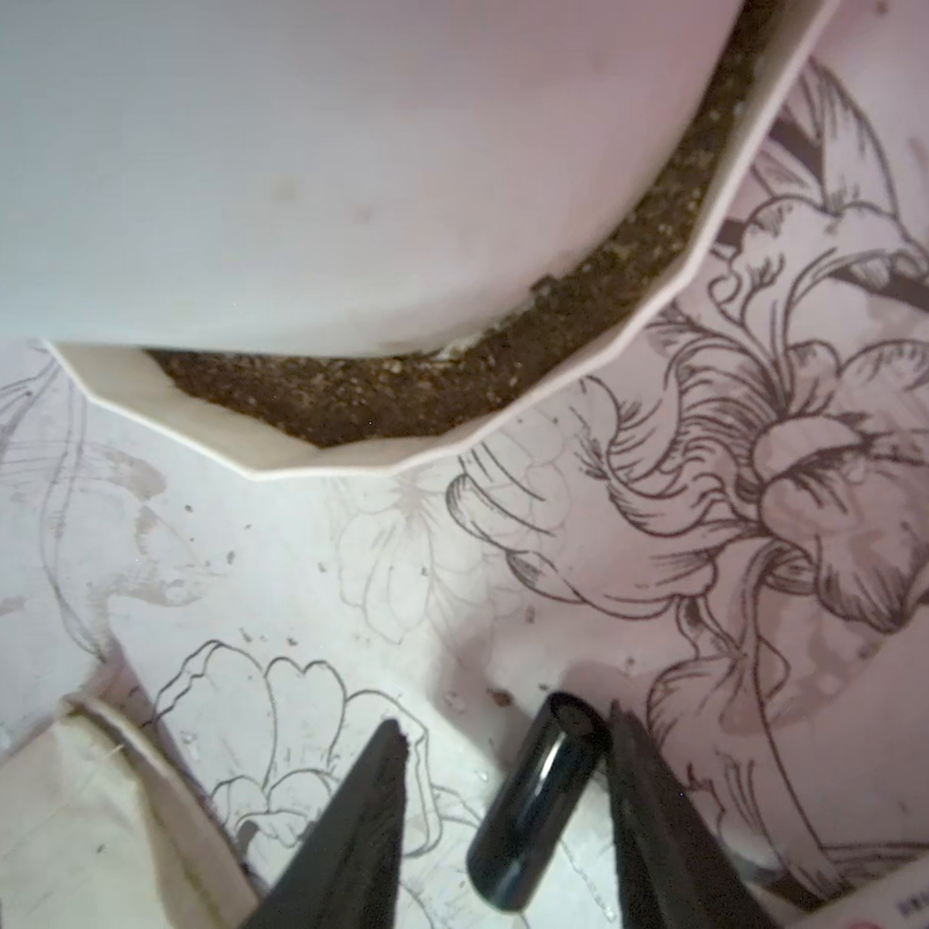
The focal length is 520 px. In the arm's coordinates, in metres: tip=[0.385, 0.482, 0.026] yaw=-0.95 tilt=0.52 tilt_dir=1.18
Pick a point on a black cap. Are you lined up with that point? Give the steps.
Black cap: at (535, 810)
Where the gripper would land: (510, 726)
Error right in the image: about 0.007 m
Error up in the image: about -0.009 m
Image right, in the arm's axes = (cos(yaw), sin(yaw)) = (cos(-0.95), sin(-0.95)) = (0.582, -0.813)
Image up, in the arm's axes = (-sin(yaw), cos(yaw)) = (0.813, 0.582)
Move = error right * image right + error up * image up = 0.007 * (0.582, -0.813) + (-0.009) * (0.813, 0.582) = (-0.003, -0.011) m
Target = tip + move = (0.385, 0.482) + (-0.003, -0.011) = (0.382, 0.471) m
Distance to move = sqrt((-0.003)^2 + (-0.011)^2) = 0.011 m
Lined up (within 0.02 m)? 0.011 < 0.02, so yes
